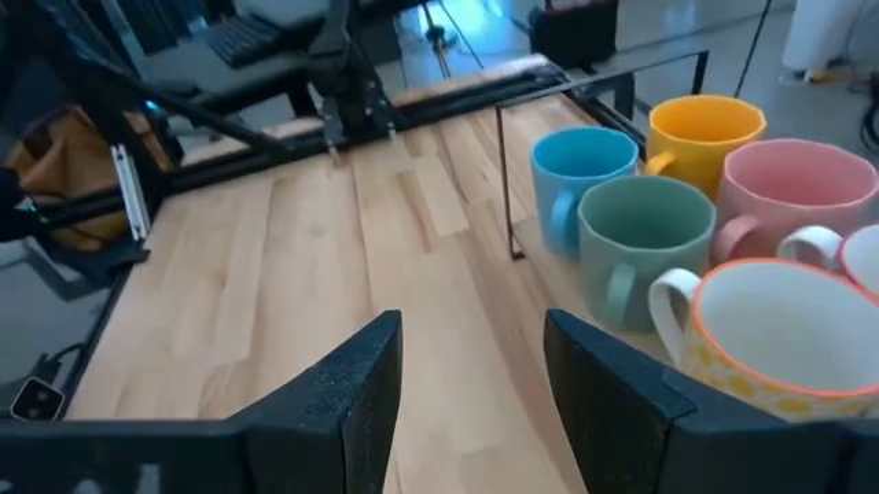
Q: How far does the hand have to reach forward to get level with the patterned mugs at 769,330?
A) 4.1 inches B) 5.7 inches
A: A
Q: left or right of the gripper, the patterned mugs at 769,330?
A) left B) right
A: B
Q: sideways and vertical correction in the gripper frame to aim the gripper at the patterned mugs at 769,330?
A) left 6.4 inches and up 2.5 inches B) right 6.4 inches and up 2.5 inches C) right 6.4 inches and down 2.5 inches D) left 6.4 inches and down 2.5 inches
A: C
